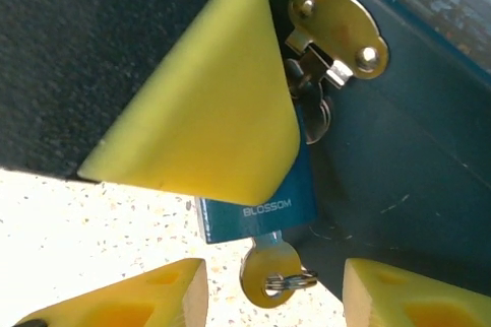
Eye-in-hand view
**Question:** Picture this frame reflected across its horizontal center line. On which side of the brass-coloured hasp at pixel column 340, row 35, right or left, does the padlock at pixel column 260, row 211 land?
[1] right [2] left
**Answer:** 2

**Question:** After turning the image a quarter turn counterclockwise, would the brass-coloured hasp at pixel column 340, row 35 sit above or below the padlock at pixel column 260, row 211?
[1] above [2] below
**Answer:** 1

